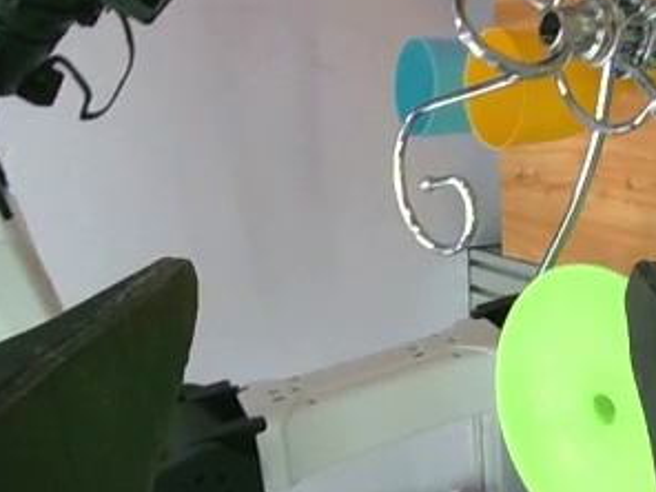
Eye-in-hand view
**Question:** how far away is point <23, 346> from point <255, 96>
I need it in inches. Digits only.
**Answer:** 31

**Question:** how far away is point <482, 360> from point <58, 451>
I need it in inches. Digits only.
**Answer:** 20

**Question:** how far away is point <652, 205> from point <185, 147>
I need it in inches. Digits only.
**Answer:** 18

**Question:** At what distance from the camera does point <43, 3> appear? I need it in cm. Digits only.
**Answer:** 42

